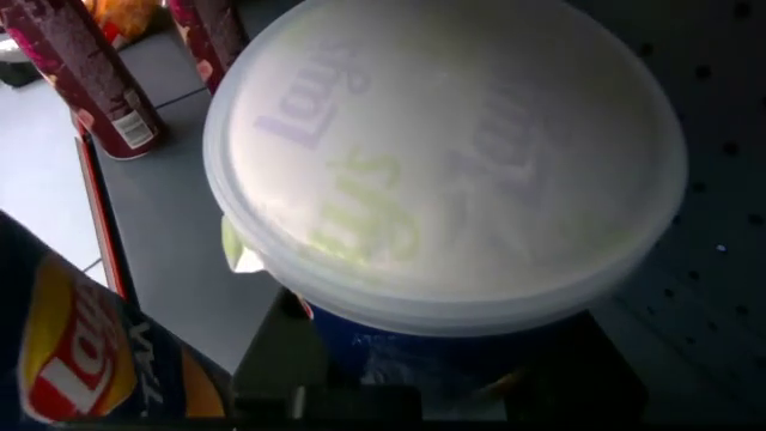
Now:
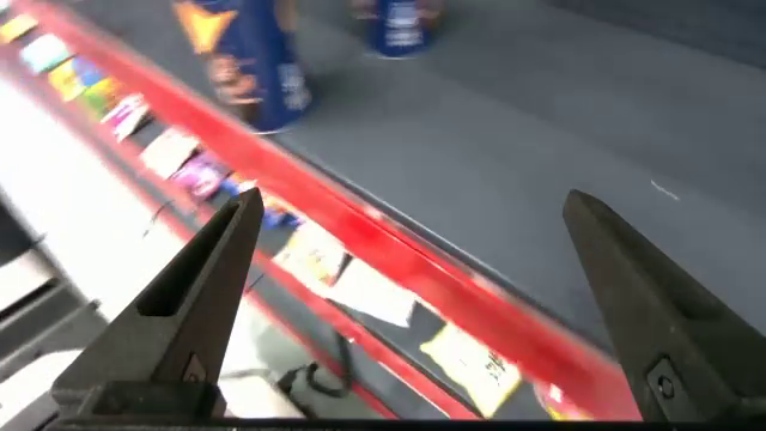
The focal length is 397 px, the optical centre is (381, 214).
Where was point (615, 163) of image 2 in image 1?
out of view
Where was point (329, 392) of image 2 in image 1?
out of view
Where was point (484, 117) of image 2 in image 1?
out of view
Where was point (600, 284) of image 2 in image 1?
on the gripper
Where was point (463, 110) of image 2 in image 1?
out of view
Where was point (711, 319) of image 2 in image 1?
on the gripper
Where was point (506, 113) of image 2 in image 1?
out of view
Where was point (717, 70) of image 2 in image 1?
out of view
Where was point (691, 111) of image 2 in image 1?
out of view
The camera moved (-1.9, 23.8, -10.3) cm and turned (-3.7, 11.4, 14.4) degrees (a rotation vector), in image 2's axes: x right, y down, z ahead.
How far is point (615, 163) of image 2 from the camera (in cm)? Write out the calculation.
Match in image 1: out of view, so can't triangulate
Estimated depth ≈ 28.0 cm
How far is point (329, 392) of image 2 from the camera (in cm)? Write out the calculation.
Match in image 1: out of view, so can't triangulate
Estimated depth ≈ 100.3 cm
